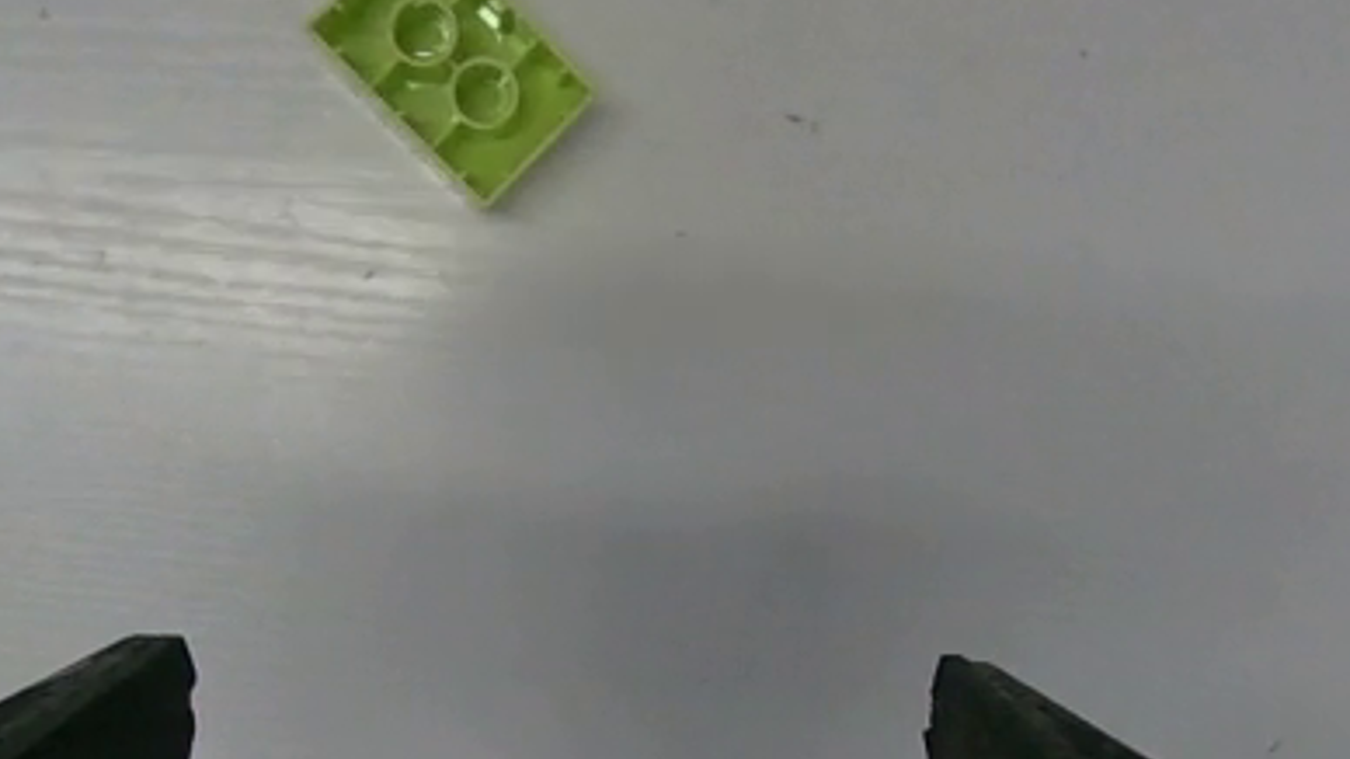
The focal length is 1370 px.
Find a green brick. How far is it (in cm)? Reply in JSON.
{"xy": [461, 64], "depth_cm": 25.4}
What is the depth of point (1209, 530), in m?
0.300
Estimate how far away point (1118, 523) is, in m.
0.298
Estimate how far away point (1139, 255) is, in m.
0.290
